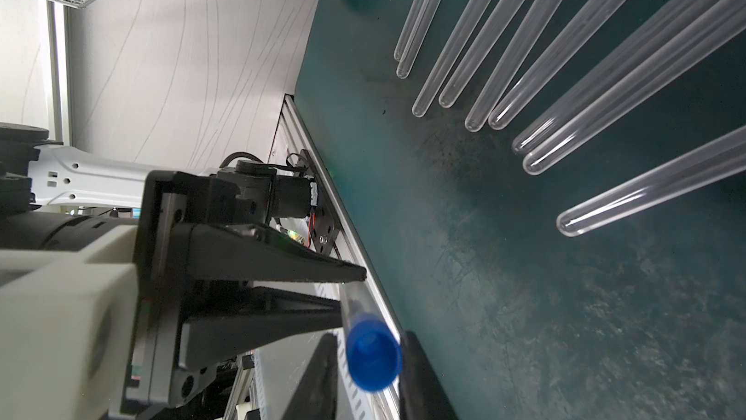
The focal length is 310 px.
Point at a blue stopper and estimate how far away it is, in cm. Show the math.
Pixel: (372, 346)
Endpoints: (346, 352), (401, 352)
Size in pixels = 401 - 346 = 55 px
Real size ≈ 1.5 cm
Depth = focal length * real size / size in pixels = 310 * 1.5 / 55 = 8.5 cm
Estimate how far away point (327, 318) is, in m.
0.142
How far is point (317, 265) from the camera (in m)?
0.141
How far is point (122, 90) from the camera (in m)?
0.594
